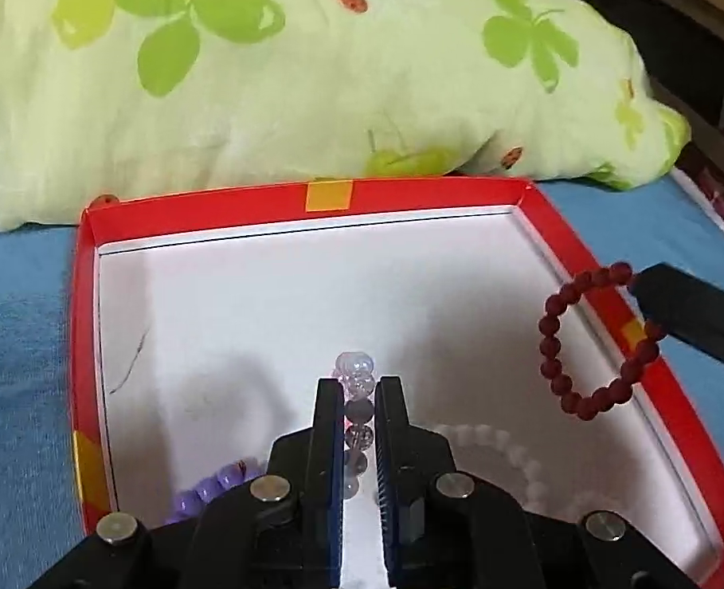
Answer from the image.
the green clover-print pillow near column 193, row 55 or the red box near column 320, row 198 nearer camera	the green clover-print pillow
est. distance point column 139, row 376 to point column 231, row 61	6.1 inches
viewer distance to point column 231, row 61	8.5 inches
